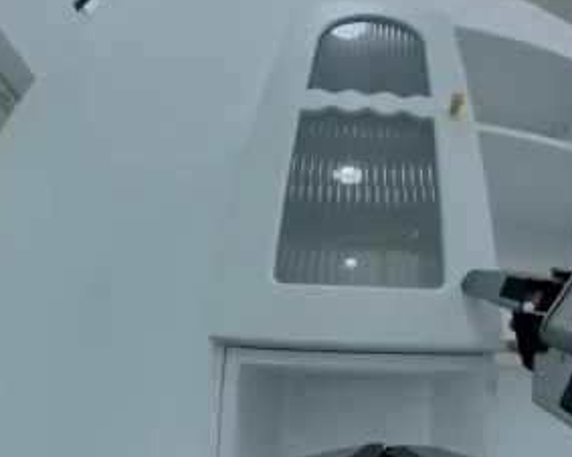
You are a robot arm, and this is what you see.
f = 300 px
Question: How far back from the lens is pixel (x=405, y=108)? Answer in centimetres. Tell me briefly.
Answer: The distance between the lens and pixel (x=405, y=108) is 39.5 centimetres.

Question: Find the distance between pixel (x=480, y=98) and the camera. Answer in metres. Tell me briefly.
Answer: Pixel (x=480, y=98) lies at roughly 0.635 metres from the camera.

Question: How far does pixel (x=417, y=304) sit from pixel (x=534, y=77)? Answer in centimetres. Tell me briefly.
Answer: The distance separating pixel (x=534, y=77) and pixel (x=417, y=304) is roughly 66.5 centimetres.

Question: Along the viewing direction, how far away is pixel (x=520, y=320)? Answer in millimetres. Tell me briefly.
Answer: In this image, the depth of pixel (x=520, y=320) is roughly 201 millimetres.

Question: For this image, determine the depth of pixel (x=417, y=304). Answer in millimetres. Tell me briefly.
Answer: Pixel (x=417, y=304) is at a depth of 271 millimetres.

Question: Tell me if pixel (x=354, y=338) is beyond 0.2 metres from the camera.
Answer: Yes

